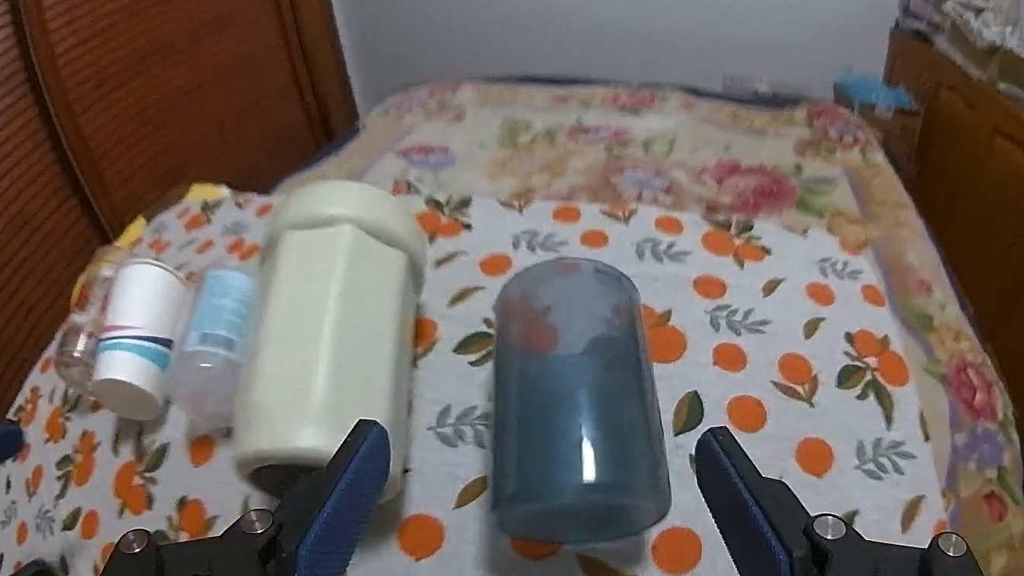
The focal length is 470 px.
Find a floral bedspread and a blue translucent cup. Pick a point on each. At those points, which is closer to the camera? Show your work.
Floral bedspread: at (632, 154), depth ≈ 94.1 cm
Blue translucent cup: at (578, 399), depth ≈ 15.0 cm
Comparison: 15.0 < 94.1
Closer to the camera: blue translucent cup
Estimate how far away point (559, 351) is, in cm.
16.4
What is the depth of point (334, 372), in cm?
15.6
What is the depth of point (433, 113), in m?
1.119
